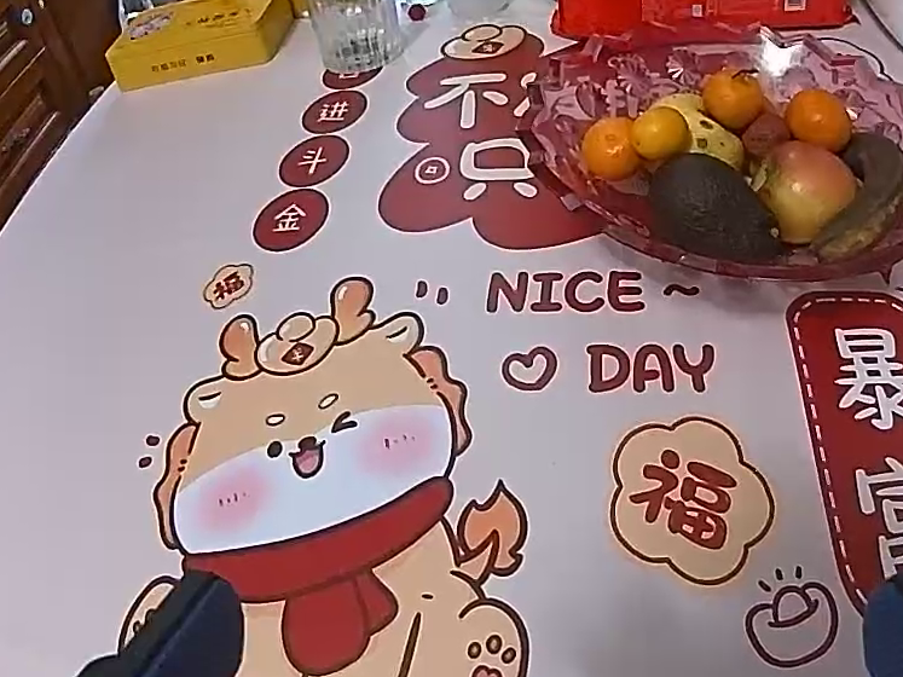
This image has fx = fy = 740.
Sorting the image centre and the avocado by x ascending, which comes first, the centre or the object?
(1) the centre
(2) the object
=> 1
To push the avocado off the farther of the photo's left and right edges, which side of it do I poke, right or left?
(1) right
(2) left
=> 1
